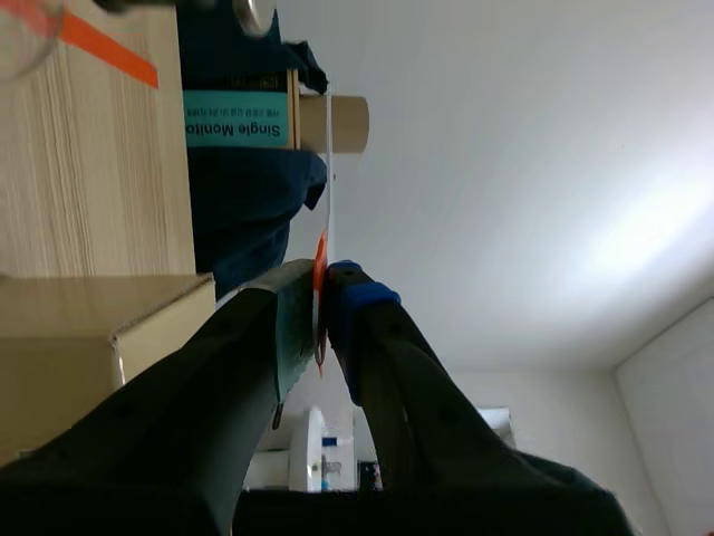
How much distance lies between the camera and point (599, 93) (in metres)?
1.040

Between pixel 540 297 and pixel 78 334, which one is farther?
pixel 540 297

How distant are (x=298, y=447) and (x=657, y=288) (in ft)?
5.670

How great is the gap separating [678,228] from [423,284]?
89.2 cm

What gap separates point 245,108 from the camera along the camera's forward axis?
0.526m

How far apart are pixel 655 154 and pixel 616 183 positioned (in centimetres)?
12.5

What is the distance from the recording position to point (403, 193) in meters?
1.303

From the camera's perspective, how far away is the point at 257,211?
0.541 meters

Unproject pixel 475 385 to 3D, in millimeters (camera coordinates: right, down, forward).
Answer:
(643, 693, 2509)

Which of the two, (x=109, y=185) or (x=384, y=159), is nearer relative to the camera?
(x=109, y=185)

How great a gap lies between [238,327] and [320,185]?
2.065 ft

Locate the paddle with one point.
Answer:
(331, 166)

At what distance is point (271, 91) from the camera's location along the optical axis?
529 mm

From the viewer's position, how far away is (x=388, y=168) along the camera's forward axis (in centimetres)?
122.1

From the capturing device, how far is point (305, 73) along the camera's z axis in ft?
1.822

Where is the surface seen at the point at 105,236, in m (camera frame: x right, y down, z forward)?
(-0.184, -0.021, 0.308)

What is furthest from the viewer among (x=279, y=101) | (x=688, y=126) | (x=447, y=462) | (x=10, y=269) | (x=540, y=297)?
(x=540, y=297)

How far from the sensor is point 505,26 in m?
0.911
